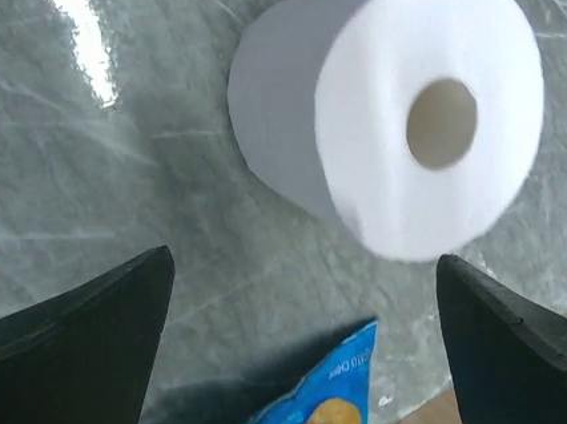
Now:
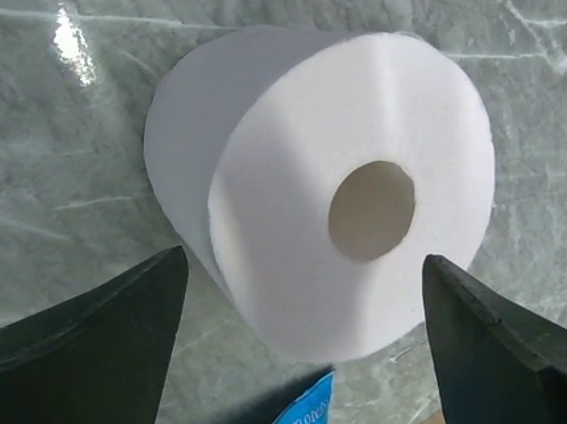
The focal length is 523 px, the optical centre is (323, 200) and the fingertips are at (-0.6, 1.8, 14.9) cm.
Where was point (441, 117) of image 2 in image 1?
[501, 47]
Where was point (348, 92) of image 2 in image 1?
[429, 14]
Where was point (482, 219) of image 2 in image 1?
[530, 153]
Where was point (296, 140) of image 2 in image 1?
[386, 50]
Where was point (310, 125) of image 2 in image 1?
[398, 39]
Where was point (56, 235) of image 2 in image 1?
[149, 161]
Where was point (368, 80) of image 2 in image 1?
[445, 5]
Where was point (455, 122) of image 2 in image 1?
[514, 54]
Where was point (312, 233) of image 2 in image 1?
[393, 136]
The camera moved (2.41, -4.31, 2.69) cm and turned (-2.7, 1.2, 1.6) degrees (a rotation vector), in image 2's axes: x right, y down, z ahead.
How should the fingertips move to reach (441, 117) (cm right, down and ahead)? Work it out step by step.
Same point in image 1: (501, 47)
Lens distortion: small
Without the rotation = (501, 47) rotated by (2.7, -1.2, -1.6) degrees = (487, 16)
Disparity in y = 16 - 117 = -101 px
Pixels from centre = 16 - 200 = -184 px
Depth = (focal length * move down - pixels from centre * move ahead) / disparity = (523 * (-4.31) - (-184) * 2.69) / (-101) = (-2254.13 - (-494.96)) / (-101) = -1759.17 / (-101) = 17.4 cm
Right of the camera = (x - centre x) * depth / focal length = (441 - 323) * 17.4 / 523 = 3.9 cm
Down from the camera = (y - centre y) * depth / focal length = (117 - 200) * 17.4 / 523 = -2.8 cm
From the fingertips = (right, down, depth) - fingertips = (3.9, -2.8, 17.4) - (-0.6, 1.8, 14.9) = (4.5, -4.6, 2.5) cm
Between the fingers? no
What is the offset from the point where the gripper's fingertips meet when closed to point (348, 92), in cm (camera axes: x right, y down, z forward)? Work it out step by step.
Same point in image 1: (429, 14)
Lens distortion: small
Without the rotation = (429, 14) rotated by (2.7, -1.2, -1.6) degrees = (414, -16)
Disparity in y = -16 - 92 = -108 px
Pixels from centre = -16 - 200 = -216 px
Depth = (focal length * move down - pixels from centre * move ahead) / disparity = (523 * (-4.31) - (-216) * 2.69) / (-108) = (-2254.13 - (-581.04)) / (-108) = -1673.09 / (-108) = 15.5 cm
Right of the camera = (x - centre x) * depth / focal length = (348 - 323) * 15.5 / 523 = 0.7 cm
Down from the camera = (y - centre y) * depth / focal length = (92 - 200) * 15.5 / 523 = -3.2 cm
From the fingertips = (right, down, depth) - fingertips = (0.7, -3.2, 15.5) - (-0.6, 1.8, 14.9) = (1.3, -5.0, 0.6) cm
Between the fingers? no
